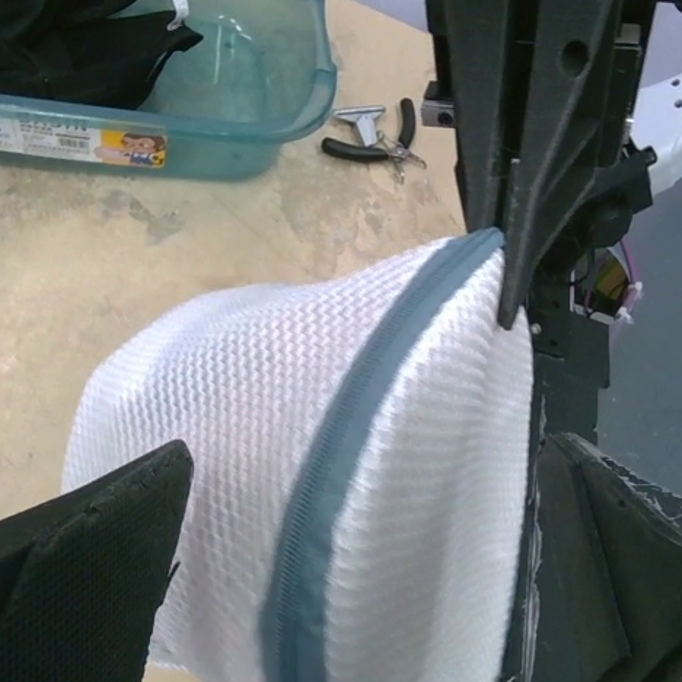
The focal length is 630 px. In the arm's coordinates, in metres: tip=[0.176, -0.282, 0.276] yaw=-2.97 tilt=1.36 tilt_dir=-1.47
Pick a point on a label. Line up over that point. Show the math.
Label: at (69, 142)
Where the gripper would land: (374, 449)
Offset right in the picture ≈ -0.155 m
Offset up in the picture ≈ 0.263 m
Picture right, in the arm's axes = (cos(yaw), sin(yaw)) = (cos(-2.97), sin(-2.97)) = (-0.985, -0.171)
Picture up, in the arm's axes = (-sin(yaw), cos(yaw)) = (0.171, -0.985)
Move = offset right × picture right + offset up × picture up = -0.155 × (-0.985, -0.171) + 0.263 × (0.171, -0.985) = (0.198, -0.233) m
Goal = tip + move = (0.176, -0.282) + (0.198, -0.233) = (0.374, -0.515) m
Distance to move = √(0.198² + (-0.233)²) = 0.306 m
Lined up already (within 0.02 m)? 0.306 ≥ 0.02, so no
